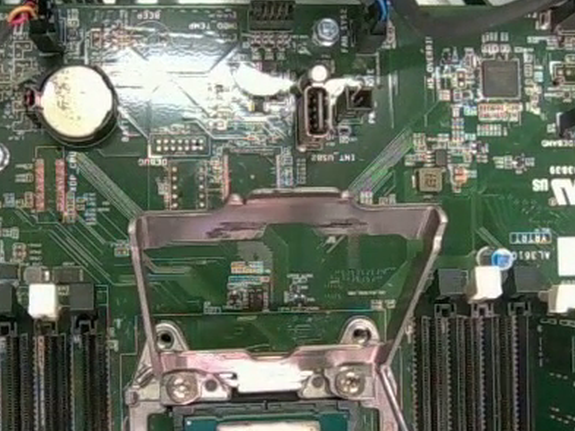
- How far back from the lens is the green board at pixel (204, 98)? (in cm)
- 16.9 cm
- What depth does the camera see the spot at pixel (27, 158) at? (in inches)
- 6.3 in
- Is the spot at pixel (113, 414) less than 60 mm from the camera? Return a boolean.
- false
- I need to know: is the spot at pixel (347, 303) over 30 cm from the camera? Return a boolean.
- false
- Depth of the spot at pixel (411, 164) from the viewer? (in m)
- 0.176 m
